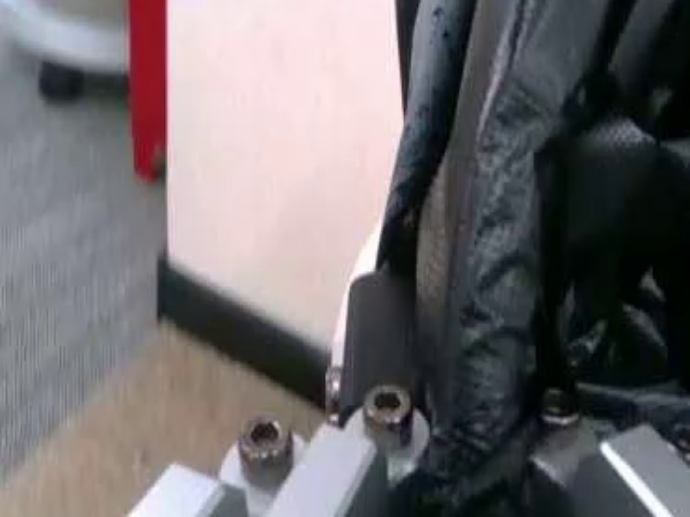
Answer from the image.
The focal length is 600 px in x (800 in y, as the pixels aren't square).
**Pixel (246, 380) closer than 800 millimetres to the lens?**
Yes.

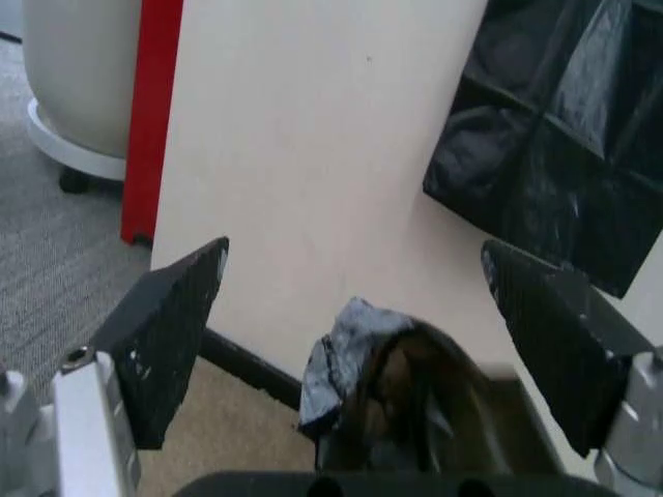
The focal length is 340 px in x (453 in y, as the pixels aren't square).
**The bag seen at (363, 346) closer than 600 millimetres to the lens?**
Yes.

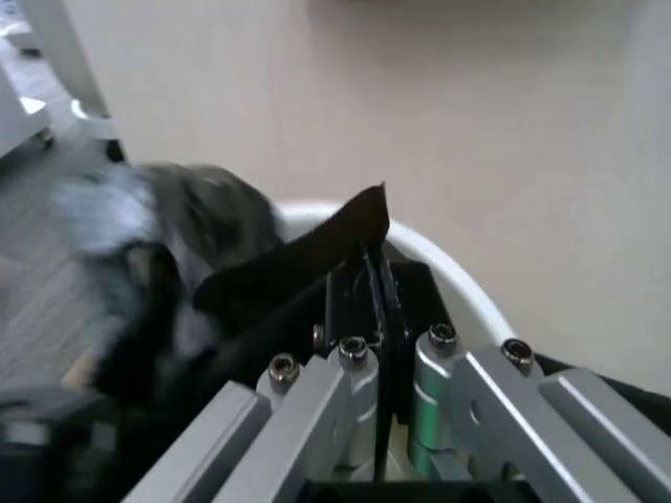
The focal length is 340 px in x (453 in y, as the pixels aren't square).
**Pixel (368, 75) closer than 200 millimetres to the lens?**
No.

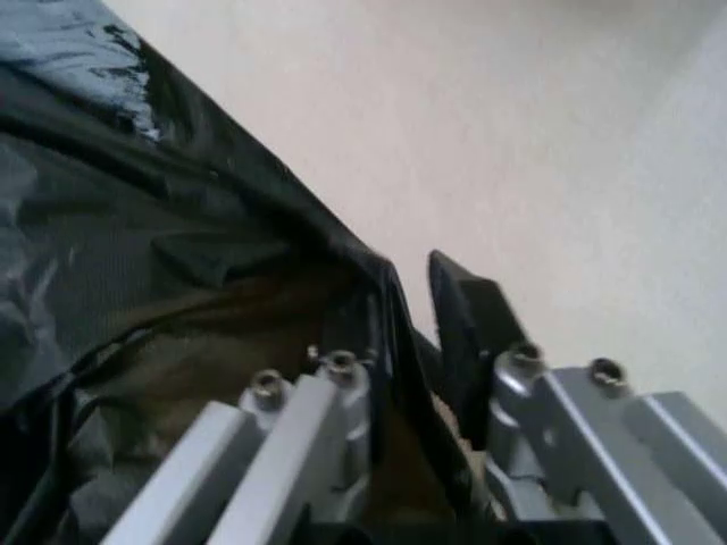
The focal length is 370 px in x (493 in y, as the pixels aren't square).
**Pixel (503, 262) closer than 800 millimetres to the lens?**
Yes.

